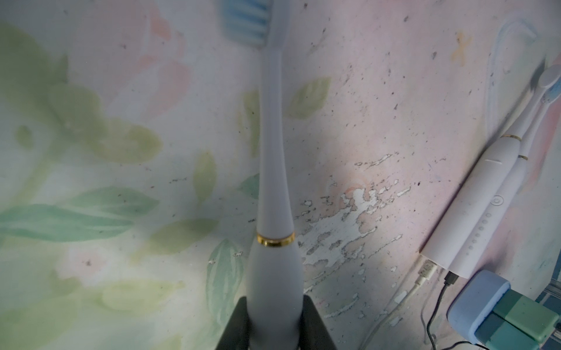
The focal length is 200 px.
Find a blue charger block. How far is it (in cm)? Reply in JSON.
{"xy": [484, 290], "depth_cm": 28.4}
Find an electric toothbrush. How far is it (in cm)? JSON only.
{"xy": [254, 19], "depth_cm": 8.9}
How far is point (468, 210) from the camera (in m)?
0.191
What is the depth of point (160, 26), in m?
0.078
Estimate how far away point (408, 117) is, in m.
0.145
